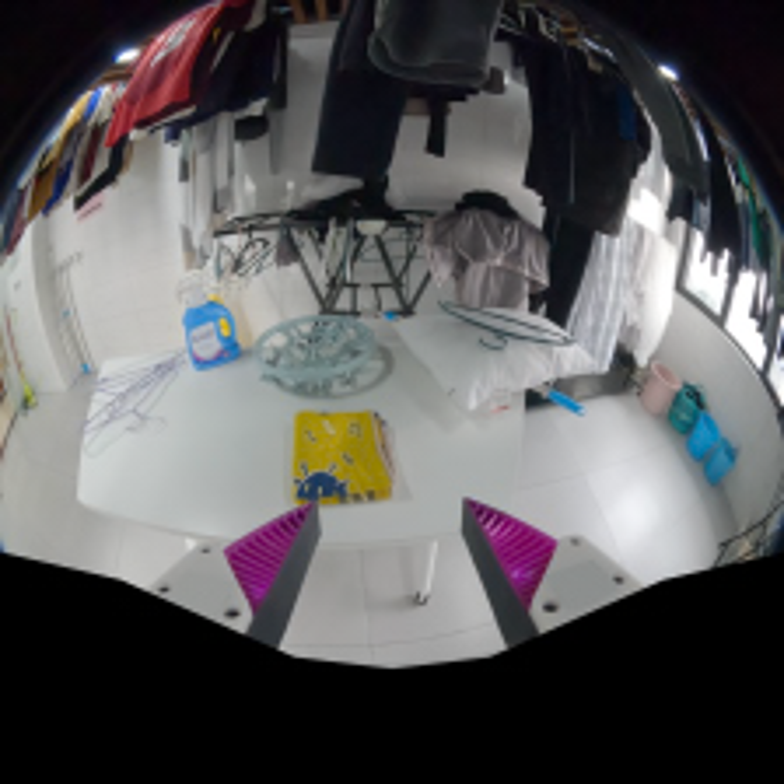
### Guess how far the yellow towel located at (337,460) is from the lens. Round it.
From the viewpoint of this photo, the yellow towel located at (337,460) is 21 in away.

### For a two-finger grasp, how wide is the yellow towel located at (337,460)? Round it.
The width of the yellow towel located at (337,460) is 7 in.

